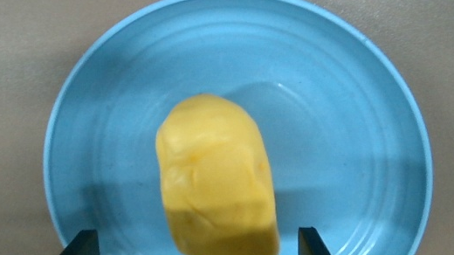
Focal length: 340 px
Can you tell if your hand is to the right of the plate at [333, 120]? (Y/N)
N
Picture-wise, does getting the potato to the plate at [333, 120] require moving it down or up?
Up
To place the plate at [333, 120] at the potato, which direction across the image would it travel, left or right?
Left
